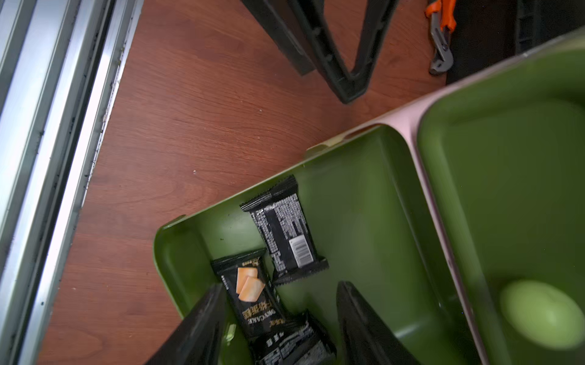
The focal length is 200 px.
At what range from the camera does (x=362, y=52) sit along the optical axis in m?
0.101

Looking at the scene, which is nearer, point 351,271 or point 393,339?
point 393,339

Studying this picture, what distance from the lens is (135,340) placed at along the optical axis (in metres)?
0.198

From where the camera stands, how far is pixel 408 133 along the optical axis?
122mm

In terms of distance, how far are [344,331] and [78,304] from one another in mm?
240

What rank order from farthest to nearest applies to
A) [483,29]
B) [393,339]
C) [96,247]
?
[483,29] → [96,247] → [393,339]

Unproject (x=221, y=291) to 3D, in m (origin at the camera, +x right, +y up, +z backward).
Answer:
(-0.025, -0.043, -0.084)

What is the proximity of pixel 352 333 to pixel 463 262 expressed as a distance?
87 mm

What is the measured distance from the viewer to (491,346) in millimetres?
119

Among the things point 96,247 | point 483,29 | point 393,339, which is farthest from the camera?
point 483,29

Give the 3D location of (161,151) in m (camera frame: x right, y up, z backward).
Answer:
(-0.126, 0.027, -0.211)

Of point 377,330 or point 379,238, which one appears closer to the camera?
point 377,330

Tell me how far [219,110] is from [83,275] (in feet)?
0.644

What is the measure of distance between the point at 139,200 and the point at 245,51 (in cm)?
19.3

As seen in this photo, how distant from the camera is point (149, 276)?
0.667 feet

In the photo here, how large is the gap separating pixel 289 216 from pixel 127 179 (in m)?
0.162

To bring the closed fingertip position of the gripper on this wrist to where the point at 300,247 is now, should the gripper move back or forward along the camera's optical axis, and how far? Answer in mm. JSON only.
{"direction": "forward", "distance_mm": 85}

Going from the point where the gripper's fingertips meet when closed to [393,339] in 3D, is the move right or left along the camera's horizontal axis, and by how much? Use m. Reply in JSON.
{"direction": "right", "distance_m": 0.031}

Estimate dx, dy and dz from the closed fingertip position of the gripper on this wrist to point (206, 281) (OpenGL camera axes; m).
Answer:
(-0.064, -0.028, -0.074)

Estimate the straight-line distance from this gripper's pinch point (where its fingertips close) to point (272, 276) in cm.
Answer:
10.4

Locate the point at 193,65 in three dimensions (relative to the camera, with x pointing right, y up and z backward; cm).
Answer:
(-9.9, 11.7, -22.5)

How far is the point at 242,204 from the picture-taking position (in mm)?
183

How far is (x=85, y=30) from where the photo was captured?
0.198 m

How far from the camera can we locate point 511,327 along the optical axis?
0.350 ft

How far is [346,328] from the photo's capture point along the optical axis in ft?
0.259

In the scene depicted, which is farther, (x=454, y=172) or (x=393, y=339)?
(x=454, y=172)

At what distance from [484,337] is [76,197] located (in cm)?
32.9
